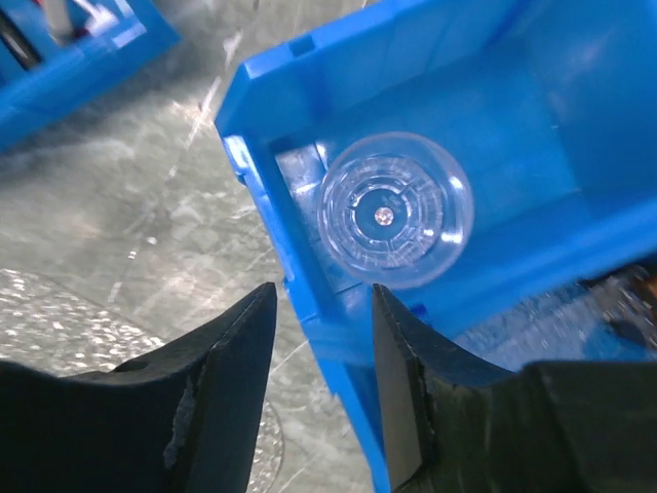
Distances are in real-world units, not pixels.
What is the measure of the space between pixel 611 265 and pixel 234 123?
0.711 feet

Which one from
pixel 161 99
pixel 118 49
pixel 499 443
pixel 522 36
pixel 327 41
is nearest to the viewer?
pixel 499 443

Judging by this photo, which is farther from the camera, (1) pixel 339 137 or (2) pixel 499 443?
(1) pixel 339 137

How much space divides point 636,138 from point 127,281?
359 mm

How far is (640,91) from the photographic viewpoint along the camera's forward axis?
0.21 m

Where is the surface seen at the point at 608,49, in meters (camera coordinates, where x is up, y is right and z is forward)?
(0.107, 0.150, 0.220)

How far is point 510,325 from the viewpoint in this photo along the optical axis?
243 millimetres

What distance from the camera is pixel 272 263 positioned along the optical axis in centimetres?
31.4

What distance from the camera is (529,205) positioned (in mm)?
303

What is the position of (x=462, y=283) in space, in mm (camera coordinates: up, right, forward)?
(-20, 63, 202)

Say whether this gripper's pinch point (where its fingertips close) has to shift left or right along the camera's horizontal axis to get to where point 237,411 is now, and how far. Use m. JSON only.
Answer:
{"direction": "left", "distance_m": 0.018}

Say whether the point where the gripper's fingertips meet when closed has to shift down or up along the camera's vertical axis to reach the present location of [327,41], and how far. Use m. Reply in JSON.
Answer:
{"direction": "up", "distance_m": 0.116}

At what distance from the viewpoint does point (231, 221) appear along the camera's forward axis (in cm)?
31.3

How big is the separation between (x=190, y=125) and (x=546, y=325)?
28.5 centimetres

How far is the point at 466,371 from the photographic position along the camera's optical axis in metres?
0.07

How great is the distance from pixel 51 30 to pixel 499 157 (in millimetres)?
333

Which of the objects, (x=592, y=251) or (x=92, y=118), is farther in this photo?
(x=92, y=118)

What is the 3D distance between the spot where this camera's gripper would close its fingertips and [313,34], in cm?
12.9

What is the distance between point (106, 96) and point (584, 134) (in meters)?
0.35

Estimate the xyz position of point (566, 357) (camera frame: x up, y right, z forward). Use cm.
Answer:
(-6.9, 14.1, 24.4)

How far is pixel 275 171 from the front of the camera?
0.991 ft

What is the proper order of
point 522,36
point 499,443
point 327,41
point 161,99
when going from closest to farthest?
point 499,443, point 327,41, point 522,36, point 161,99

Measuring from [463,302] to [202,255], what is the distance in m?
0.20

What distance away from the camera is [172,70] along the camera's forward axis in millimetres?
308

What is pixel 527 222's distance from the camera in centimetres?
29.4

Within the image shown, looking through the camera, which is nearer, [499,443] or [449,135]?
[499,443]

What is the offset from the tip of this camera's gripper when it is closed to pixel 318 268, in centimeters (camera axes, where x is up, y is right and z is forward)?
(0.0, -0.8, 15.4)
